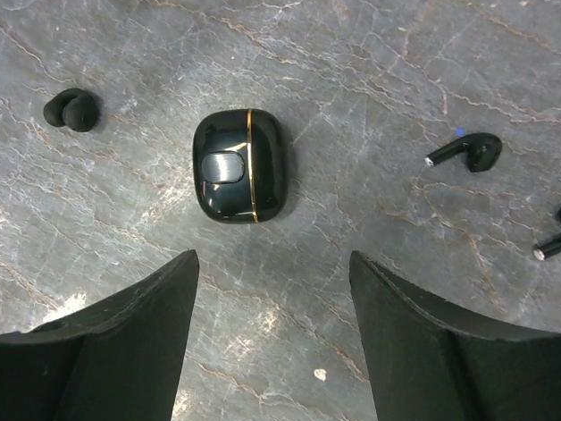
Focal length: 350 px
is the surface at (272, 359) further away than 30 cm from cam No.
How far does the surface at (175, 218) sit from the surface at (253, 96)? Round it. ~8 cm.
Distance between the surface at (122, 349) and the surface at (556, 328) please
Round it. ~20 cm.
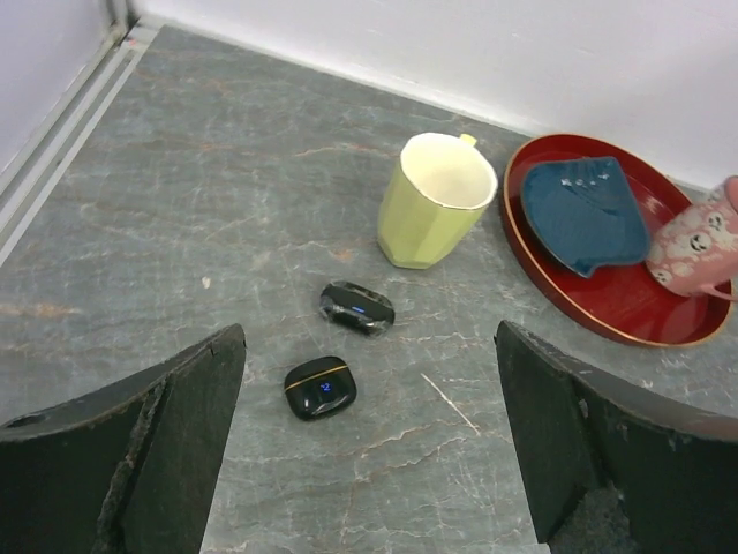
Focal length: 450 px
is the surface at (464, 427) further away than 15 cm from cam Yes.
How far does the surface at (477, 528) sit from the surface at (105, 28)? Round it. ~67 cm.
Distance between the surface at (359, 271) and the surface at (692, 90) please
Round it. ~50 cm.
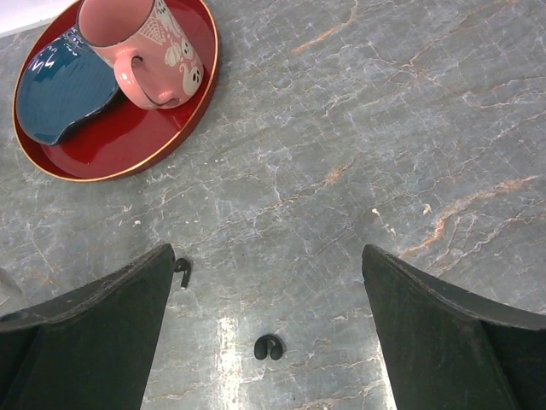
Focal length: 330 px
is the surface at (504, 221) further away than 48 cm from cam No.
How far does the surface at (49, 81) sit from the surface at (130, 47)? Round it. ~23 cm.
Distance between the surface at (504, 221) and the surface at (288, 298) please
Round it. ~21 cm.
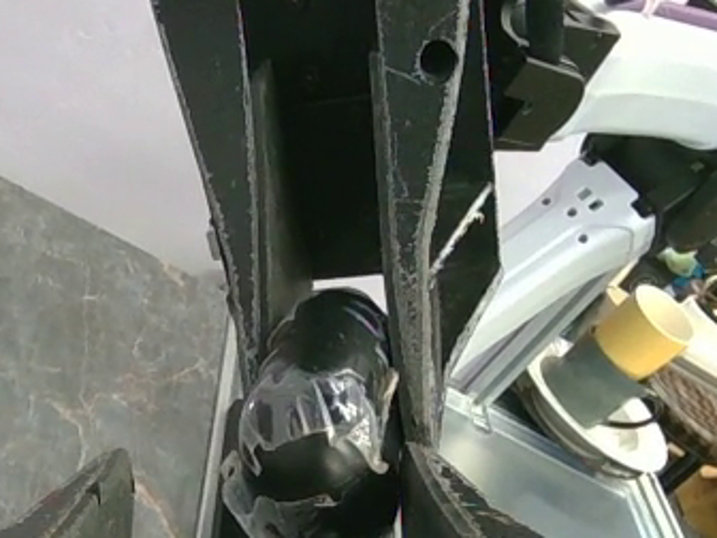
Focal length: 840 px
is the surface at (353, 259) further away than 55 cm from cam No.
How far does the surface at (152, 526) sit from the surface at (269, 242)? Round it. ~40 cm.
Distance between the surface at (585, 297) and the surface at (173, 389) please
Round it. ~42 cm.
